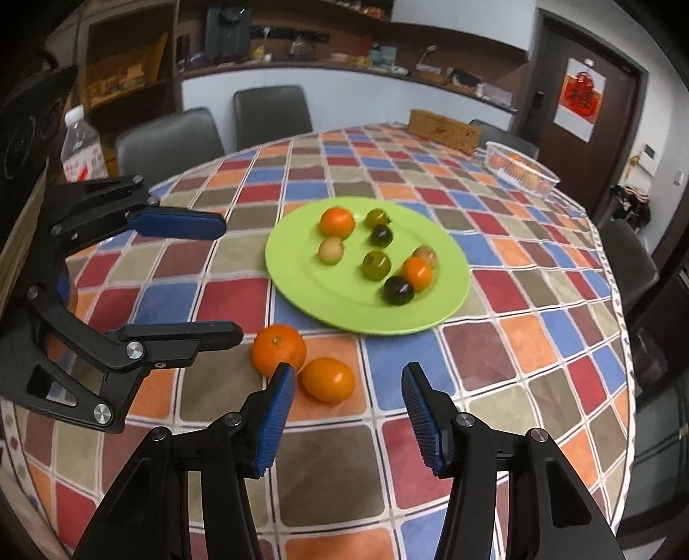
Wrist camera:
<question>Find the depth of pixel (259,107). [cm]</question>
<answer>~85.2cm.</answer>
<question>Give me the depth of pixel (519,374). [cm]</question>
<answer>~21.1cm.</answer>
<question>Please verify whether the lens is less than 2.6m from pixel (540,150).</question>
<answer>Yes.</answer>
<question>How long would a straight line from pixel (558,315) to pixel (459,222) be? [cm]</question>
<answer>~20.9cm.</answer>
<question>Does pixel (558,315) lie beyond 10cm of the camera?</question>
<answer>Yes.</answer>
